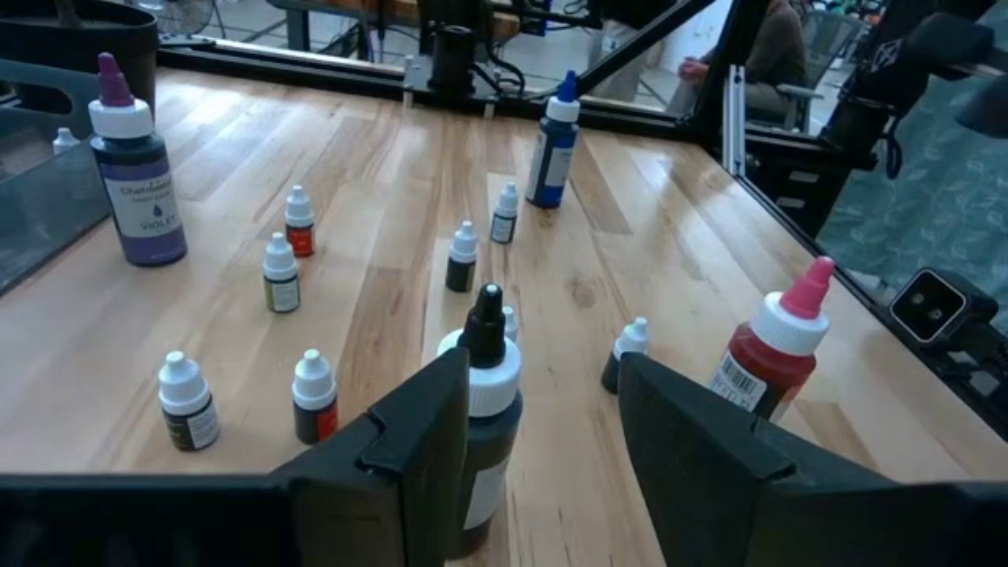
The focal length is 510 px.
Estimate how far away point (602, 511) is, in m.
0.227
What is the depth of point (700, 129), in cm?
71.0
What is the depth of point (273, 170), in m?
0.452
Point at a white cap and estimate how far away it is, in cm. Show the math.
Position in the image: (312, 386)
Opposite edges: (314, 350), (314, 410)
Apparent span = 410 - 350 = 60 px
Real span ~ 2.5 cm
Depth = focal length * real span / apparent span = 510 * 2.5 / 60 = 21.2 cm
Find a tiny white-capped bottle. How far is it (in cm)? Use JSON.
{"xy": [186, 408], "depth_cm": 20.4}
